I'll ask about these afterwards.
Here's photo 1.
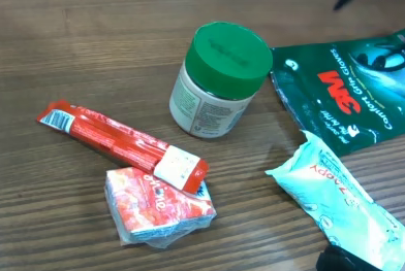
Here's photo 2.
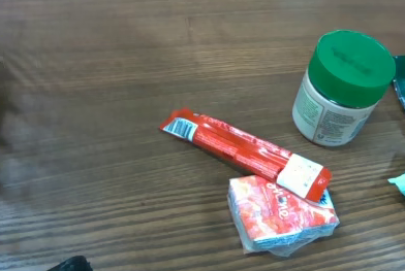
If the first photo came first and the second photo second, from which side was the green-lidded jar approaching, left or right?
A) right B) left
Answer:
B
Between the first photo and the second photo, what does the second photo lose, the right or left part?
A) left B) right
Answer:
B
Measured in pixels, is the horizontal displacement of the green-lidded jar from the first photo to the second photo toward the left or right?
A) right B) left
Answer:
A
